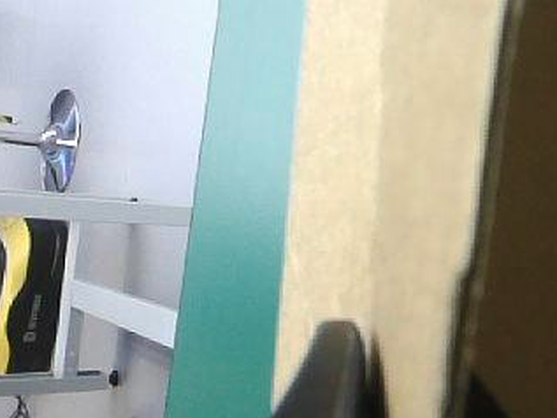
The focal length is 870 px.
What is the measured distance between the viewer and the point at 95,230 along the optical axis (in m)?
2.897

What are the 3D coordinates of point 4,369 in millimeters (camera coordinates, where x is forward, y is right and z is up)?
(2774, -811, -477)

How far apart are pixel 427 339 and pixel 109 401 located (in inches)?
108.45

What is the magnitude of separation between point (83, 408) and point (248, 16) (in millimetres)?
2578

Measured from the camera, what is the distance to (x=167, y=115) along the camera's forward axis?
258.3 cm

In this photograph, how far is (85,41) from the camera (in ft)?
10.289

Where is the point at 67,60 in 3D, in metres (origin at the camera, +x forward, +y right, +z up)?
(3.252, -0.760, 0.544)

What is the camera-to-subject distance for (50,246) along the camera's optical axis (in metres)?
2.774

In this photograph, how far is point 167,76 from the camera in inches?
102.22

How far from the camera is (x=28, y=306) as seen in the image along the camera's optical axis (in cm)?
277.4

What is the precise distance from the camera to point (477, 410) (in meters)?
0.090

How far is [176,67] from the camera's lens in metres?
2.556

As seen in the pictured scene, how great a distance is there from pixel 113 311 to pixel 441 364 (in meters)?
2.667

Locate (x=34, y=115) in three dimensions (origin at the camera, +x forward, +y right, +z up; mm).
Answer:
(3513, -941, 371)

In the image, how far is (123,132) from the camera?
111.23 inches
